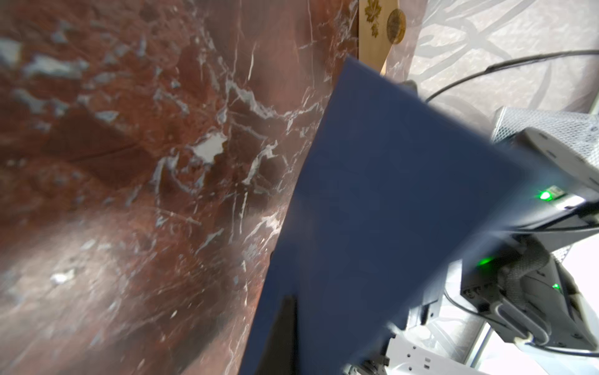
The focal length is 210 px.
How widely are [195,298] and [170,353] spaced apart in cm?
3.5

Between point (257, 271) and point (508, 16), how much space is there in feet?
2.47

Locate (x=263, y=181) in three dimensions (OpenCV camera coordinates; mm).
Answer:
(-28, -4, 169)

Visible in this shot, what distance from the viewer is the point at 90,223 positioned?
3.33 inches

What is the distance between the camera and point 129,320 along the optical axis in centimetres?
10.8

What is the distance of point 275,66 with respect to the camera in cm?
14.6

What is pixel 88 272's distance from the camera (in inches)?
3.48

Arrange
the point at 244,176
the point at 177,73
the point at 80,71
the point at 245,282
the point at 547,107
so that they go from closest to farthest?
the point at 80,71 → the point at 177,73 → the point at 244,176 → the point at 245,282 → the point at 547,107

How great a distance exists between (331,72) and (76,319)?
0.24 metres

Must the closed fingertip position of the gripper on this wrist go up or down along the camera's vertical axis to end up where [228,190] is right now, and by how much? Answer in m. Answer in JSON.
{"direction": "up", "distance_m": 0.048}

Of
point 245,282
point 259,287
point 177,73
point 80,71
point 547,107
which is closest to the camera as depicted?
point 80,71

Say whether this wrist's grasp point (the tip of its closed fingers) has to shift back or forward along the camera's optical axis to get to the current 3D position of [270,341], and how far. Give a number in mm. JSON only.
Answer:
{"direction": "back", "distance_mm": 27}

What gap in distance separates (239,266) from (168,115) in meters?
0.12

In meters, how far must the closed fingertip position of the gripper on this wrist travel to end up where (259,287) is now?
0.13

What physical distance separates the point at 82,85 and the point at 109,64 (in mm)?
12

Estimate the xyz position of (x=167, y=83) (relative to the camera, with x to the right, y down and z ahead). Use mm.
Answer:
(-58, -43, 94)

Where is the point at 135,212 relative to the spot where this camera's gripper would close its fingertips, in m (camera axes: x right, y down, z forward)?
(-0.075, -0.039, 0.002)

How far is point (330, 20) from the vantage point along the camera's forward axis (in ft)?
0.61

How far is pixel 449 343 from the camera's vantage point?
645 mm

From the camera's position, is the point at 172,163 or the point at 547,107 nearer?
the point at 172,163

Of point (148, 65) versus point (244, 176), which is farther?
point (244, 176)

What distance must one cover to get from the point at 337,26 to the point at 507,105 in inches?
22.57

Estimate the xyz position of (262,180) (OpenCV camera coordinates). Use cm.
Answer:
(-2.8, -0.4, 16.8)

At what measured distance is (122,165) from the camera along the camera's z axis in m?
0.09

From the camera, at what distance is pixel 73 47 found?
0.225 feet

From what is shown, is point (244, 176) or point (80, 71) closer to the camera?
point (80, 71)

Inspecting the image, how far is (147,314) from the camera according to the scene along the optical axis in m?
0.12
